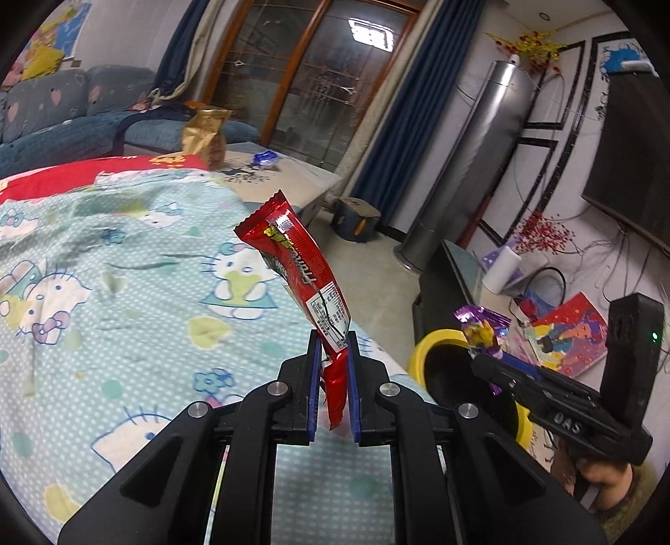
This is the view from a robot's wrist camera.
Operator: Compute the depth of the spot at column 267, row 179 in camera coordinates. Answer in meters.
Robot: approximately 1.01 metres
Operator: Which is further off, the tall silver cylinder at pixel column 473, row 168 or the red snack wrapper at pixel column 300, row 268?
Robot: the tall silver cylinder
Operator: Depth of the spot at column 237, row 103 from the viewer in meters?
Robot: approximately 2.04 metres
